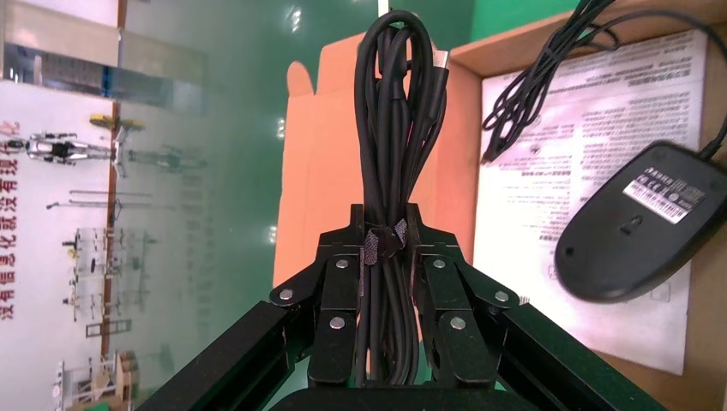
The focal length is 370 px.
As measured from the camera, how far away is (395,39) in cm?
14.1

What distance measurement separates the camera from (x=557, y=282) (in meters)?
0.278

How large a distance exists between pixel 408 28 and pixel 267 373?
127 mm

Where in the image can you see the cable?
[397,128]

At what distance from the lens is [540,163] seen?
11.46 inches

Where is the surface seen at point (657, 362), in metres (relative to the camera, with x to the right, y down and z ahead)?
(0.185, 0.097, 0.233)

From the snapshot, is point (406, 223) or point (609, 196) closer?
point (406, 223)

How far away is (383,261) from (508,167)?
200mm

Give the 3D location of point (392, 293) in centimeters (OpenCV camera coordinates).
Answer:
(1.2, 3.5, 15.5)

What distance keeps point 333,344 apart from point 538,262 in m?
0.248

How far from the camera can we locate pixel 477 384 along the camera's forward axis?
0.257ft

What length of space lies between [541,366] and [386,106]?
0.330ft

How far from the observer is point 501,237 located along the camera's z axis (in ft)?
1.028

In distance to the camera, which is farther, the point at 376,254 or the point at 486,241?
the point at 486,241

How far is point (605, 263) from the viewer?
0.240 m

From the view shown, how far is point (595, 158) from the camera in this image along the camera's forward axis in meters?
0.262

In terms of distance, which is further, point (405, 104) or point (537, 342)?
point (405, 104)

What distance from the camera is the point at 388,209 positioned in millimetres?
156
